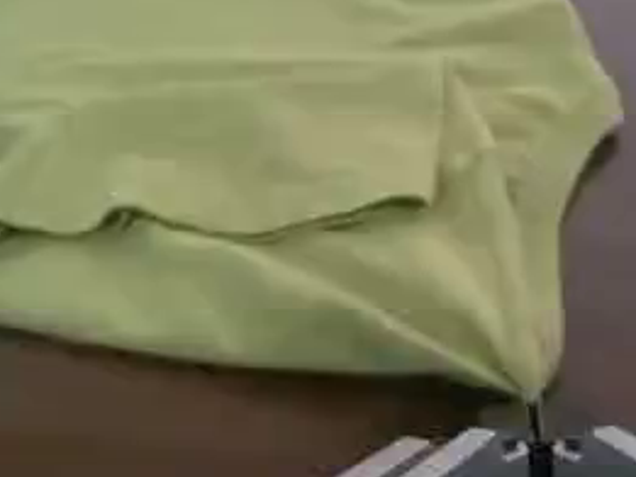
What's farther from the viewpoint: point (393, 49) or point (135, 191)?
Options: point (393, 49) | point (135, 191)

point (393, 49)

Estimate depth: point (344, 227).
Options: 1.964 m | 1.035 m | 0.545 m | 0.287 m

0.287 m

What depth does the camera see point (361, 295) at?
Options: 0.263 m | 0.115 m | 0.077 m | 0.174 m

0.263 m

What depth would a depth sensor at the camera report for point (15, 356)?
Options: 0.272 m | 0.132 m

0.272 m

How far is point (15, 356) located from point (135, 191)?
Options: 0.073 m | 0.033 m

0.073 m

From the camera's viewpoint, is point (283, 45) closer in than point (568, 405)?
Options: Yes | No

No

